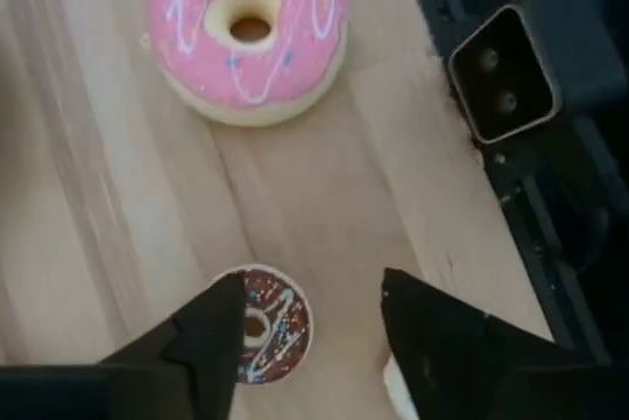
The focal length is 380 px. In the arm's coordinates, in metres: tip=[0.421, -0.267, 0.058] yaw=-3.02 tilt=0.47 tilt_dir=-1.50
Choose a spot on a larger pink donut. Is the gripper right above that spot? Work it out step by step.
Larger pink donut: at (246, 48)
Going straight down, the gripper lands at: (294, 273)
Gap right in the picture: about -0.021 m
Gap up in the picture: about 0.089 m
Picture right, in the arm's axes = (cos(yaw), sin(yaw)) = (cos(-3.02), sin(-3.02)) = (-0.993, -0.121)
Picture up, in the arm's axes = (-sin(yaw), cos(yaw)) = (0.121, -0.993)
Move = gap right * picture right + gap up * picture up = -0.021 * (-0.993, -0.121) + 0.089 * (0.121, -0.993) = (0.032, -0.086) m
New position = tip + move = (0.421, -0.267) + (0.032, -0.086) = (0.453, -0.353) m
Length of the move = sqrt(0.032^2 + (-0.086)^2) = 0.092 m
Lined up (within 0.02 m)? 0.092 >= 0.02, so no
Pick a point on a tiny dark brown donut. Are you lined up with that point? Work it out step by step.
Tiny dark brown donut: at (267, 324)
Going straight down, the gripper lands at: (294, 273)
Gap right in the picture: about -0.012 m
Gap up in the picture: about -0.021 m
Picture right, in the arm's axes = (cos(yaw), sin(yaw)) = (cos(-3.02), sin(-3.02)) = (-0.993, -0.121)
Picture up, in the arm's axes = (-sin(yaw), cos(yaw)) = (0.121, -0.993)
Move = gap right * picture right + gap up * picture up = -0.012 * (-0.993, -0.121) + (-0.021) * (0.121, -0.993) = (0.009, 0.022) m
New position = tip + move = (0.421, -0.267) + (0.009, 0.022) = (0.430, -0.245) m
Length of the move = sqrt(0.009^2 + 0.022^2) = 0.024 m
Lined up (within 0.02 m)? 0.024 >= 0.02, so no
